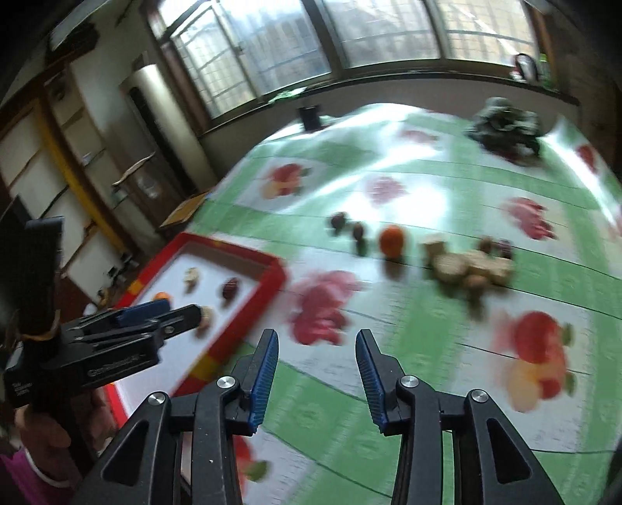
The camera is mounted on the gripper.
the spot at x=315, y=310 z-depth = 9.1 inches
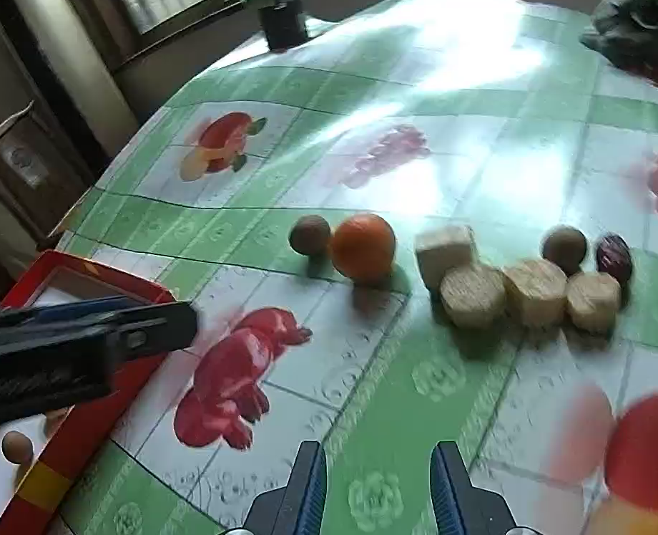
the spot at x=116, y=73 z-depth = 72.6 inches
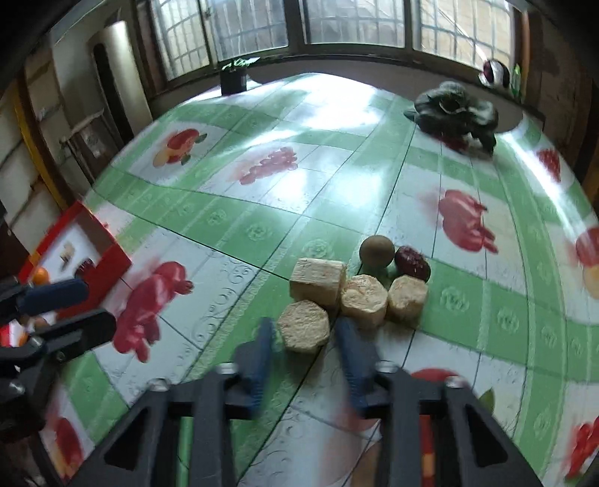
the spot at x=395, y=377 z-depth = 2.8 inches
